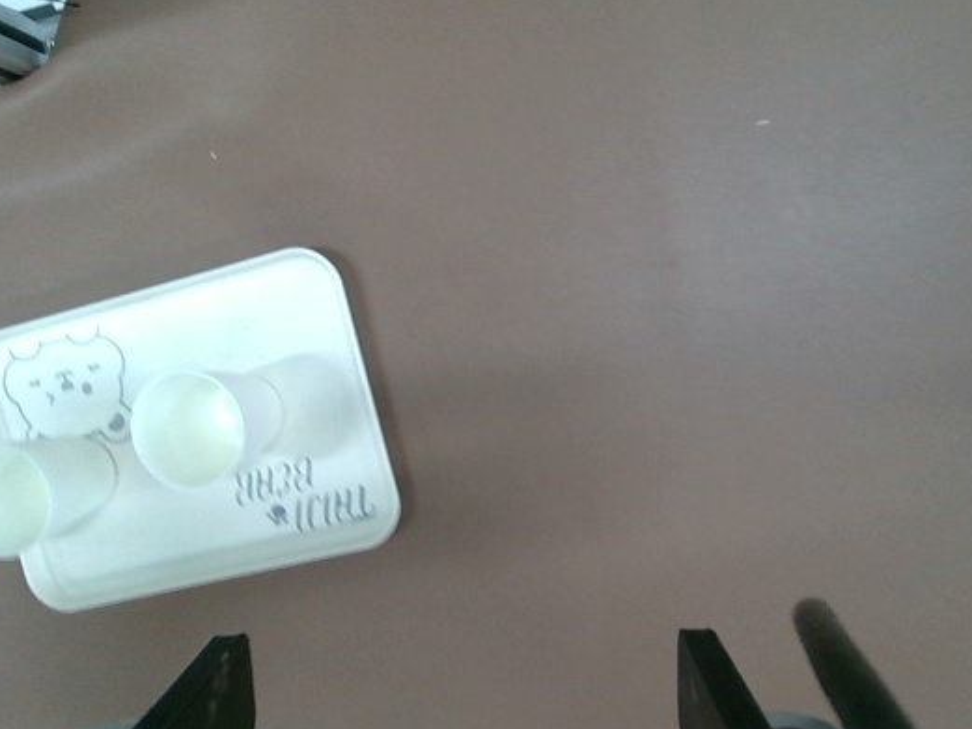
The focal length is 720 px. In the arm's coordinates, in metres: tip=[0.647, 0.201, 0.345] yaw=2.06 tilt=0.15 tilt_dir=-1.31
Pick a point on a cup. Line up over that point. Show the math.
Cup: pixel (12, 493)
Where the gripper would land: (562, 423)
Error right in the image: about -0.358 m
Error up in the image: about -0.037 m
Image right, in the arm's axes = (cos(yaw), sin(yaw)) = (cos(2.06), sin(2.06)) = (-0.470, 0.883)
Image up, in the arm's axes = (-sin(yaw), cos(yaw)) = (-0.883, -0.470)
Move = error right * image right + error up * image up = -0.358 * (-0.470, 0.883) + (-0.037) * (-0.883, -0.470) = (0.201, -0.299) m
New position = tip + move = (0.647, 0.201) + (0.201, -0.299) = (0.848, -0.098) m
Distance to move = sqrt(0.201^2 + (-0.299)^2) = 0.360 m
Lined up already (within 0.02 m)? 0.360 >= 0.02, so no
